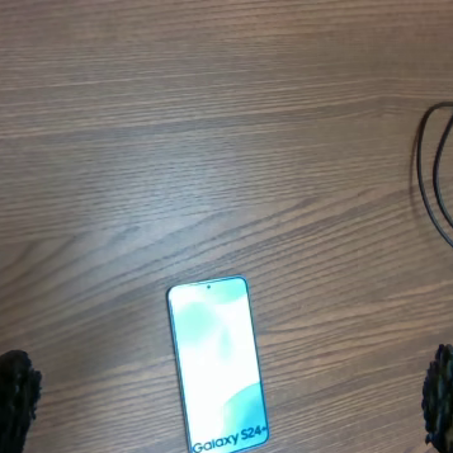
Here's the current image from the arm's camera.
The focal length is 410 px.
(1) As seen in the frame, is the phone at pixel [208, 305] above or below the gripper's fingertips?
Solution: above
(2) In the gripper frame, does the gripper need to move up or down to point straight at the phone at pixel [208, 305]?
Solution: down
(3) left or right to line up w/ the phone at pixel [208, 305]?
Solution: left
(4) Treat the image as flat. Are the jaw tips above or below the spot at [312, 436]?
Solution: above
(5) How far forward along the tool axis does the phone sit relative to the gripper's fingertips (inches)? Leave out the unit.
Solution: 9
